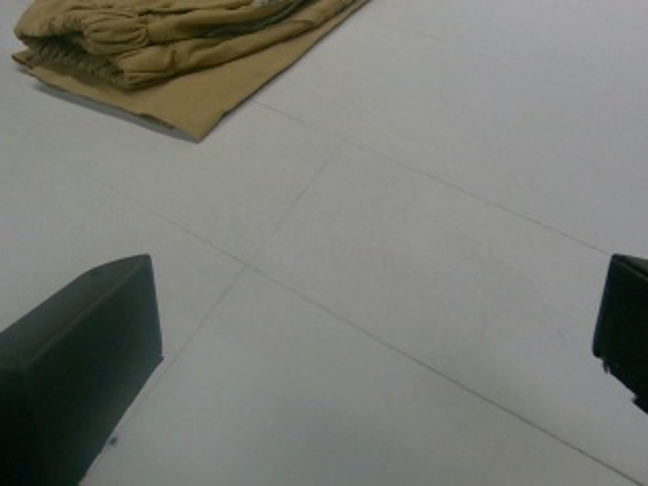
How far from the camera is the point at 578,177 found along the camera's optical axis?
0.232 m

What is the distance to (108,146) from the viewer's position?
0.255 meters

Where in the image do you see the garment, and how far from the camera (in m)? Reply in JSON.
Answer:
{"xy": [171, 51], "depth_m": 0.262}

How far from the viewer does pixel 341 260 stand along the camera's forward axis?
0.697 ft

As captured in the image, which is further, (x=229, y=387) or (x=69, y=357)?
(x=229, y=387)

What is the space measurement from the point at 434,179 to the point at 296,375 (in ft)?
0.408

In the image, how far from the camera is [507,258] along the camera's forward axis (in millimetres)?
209

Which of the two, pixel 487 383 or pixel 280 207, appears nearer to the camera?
pixel 487 383

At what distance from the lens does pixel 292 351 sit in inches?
7.54

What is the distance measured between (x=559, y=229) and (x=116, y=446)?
8.74 inches

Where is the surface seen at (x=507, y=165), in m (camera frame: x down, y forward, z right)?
(-0.043, 0.238, 0.100)

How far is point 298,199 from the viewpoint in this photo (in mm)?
231

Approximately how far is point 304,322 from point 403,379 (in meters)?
0.049

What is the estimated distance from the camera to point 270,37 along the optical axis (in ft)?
0.925

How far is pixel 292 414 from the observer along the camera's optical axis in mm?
179

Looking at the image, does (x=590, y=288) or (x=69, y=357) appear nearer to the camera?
(x=69, y=357)

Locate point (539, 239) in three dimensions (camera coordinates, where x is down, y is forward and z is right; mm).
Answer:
(-2, 214, 106)

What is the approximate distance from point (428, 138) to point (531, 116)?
0.213 feet
